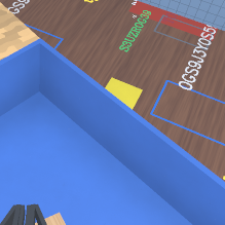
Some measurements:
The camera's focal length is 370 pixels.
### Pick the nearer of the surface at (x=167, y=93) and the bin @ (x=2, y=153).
The bin @ (x=2, y=153).

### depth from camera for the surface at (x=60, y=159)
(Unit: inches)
14 in.

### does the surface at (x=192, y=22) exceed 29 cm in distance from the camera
Yes.

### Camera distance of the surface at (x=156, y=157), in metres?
0.31 m.

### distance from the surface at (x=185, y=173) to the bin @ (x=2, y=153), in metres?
0.17 m.

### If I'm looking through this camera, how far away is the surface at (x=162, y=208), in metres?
0.33 m.

